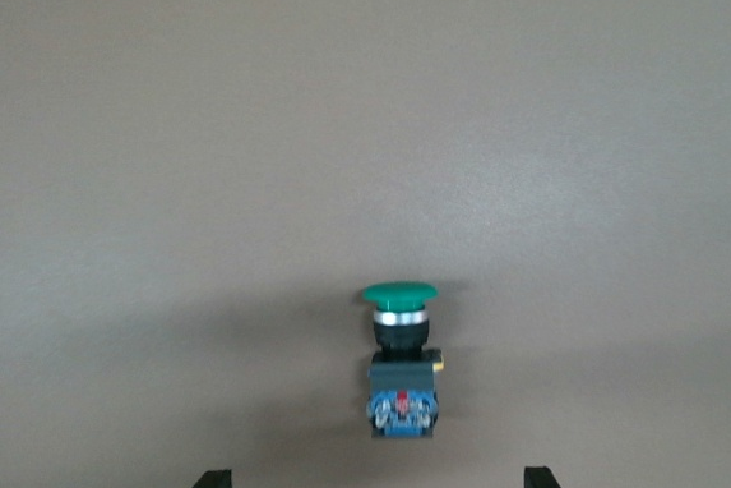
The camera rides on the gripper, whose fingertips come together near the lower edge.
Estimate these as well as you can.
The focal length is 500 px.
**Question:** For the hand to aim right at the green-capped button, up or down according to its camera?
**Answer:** Up.

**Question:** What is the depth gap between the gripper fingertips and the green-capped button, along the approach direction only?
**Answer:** About 10.5 cm.

